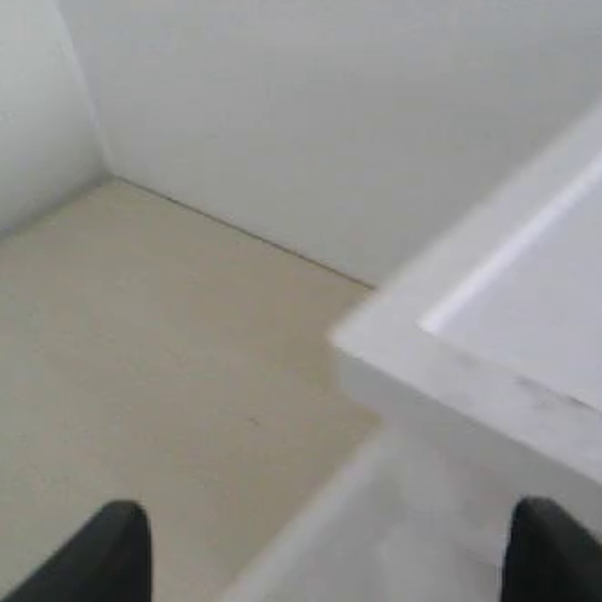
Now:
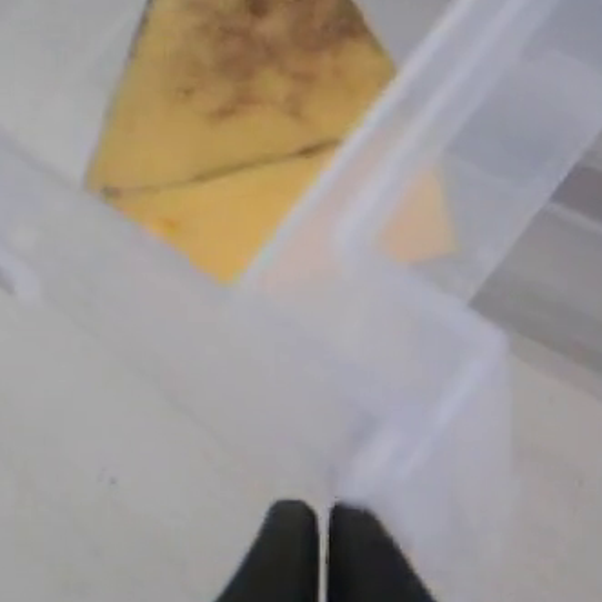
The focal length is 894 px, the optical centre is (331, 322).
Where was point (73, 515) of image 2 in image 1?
out of view
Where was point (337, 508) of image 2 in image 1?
on the gripper
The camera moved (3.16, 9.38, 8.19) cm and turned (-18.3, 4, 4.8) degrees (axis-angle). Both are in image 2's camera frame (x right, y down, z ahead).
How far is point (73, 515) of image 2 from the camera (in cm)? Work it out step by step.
Match in image 1: out of view, so can't triangulate
Depth by eye ≈ 30.2 cm
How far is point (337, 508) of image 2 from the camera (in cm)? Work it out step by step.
Match in image 1: it moves with the camera, so can't triangulate
Depth by eye ≈ 11.2 cm
